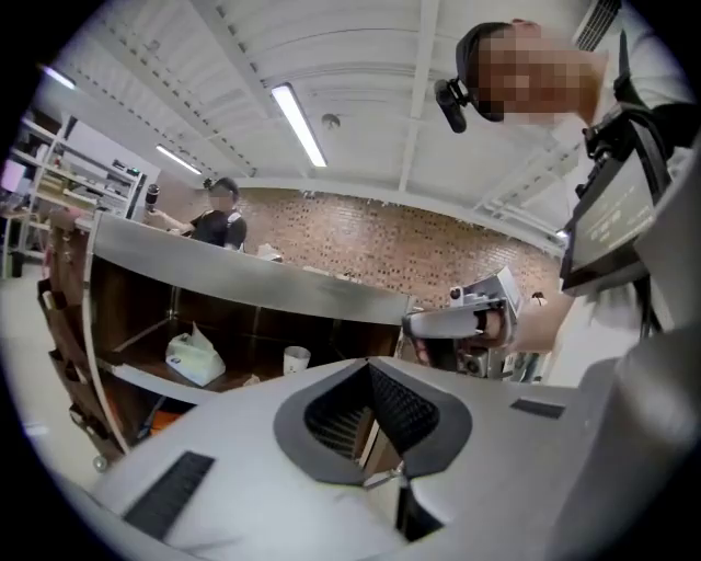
Given the white paper cup @ (295, 358) and the point at (315, 174), the farther one from the lens is the point at (315, 174).
Measured from the camera, the farther of the point at (394, 413) and the point at (379, 187) is the point at (379, 187).
Seen from the camera, the point at (426, 278) lies at a depth of 7.2 feet.
